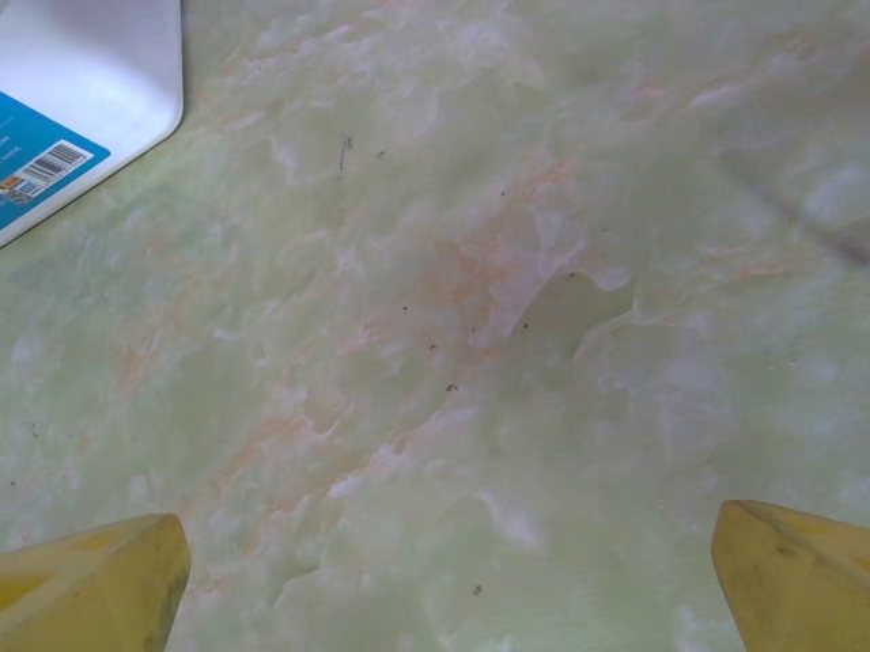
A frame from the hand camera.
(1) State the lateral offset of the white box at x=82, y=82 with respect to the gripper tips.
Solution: Left: 193 mm
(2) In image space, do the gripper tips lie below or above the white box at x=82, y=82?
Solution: Below
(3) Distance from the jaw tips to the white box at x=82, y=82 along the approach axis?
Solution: Around 240 mm
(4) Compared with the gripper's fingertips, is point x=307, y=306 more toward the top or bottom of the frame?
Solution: Top
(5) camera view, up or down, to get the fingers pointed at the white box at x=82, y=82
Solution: Up
